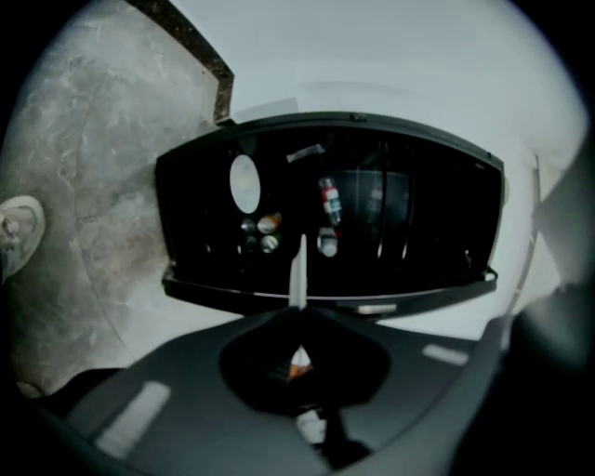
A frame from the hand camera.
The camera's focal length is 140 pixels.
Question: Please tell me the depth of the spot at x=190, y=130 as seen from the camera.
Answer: Somewhere near 0.374 metres.

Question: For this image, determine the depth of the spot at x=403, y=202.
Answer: It's about 0.482 metres away.

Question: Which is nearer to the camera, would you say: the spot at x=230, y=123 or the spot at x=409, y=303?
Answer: The spot at x=409, y=303 is nearer the lens.

